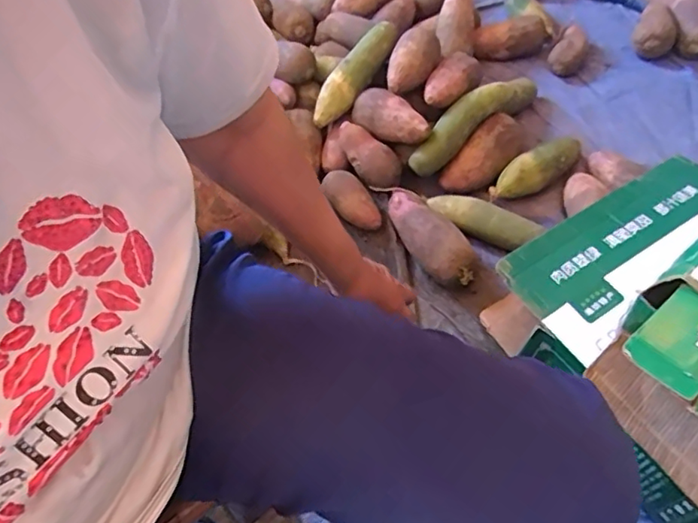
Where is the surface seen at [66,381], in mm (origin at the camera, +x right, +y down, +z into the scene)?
(-125, 53, 251)

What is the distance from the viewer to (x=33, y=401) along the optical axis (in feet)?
0.794

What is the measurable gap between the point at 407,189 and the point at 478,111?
6.56 inches

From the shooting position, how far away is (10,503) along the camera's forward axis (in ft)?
0.796

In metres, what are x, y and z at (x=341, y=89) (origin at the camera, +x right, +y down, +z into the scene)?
(-0.013, -0.275, 0.904)

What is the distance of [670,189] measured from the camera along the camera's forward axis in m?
0.732

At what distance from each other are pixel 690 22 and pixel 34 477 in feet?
3.875

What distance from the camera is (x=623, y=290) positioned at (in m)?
0.656

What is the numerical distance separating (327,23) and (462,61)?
0.876 feet

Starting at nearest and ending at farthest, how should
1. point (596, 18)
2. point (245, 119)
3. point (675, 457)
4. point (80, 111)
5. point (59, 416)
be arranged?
point (80, 111) → point (59, 416) → point (245, 119) → point (675, 457) → point (596, 18)

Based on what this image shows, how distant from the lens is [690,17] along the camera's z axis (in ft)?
3.282

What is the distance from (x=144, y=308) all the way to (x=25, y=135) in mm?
95

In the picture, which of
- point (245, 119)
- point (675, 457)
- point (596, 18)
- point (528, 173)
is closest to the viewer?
point (245, 119)

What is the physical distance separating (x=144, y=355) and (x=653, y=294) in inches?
18.05

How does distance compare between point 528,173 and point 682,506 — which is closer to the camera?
point 682,506

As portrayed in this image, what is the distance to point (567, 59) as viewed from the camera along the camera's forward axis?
102.8 centimetres

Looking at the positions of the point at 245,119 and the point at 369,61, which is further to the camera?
the point at 369,61

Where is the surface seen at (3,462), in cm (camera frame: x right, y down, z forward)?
(-14.4, 8.4, 23.6)

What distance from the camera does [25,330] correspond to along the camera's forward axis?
0.236 m

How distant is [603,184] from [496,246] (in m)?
0.188

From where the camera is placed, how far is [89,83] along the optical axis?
22.8 cm

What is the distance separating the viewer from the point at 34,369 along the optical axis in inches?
9.49

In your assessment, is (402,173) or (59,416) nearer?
(59,416)
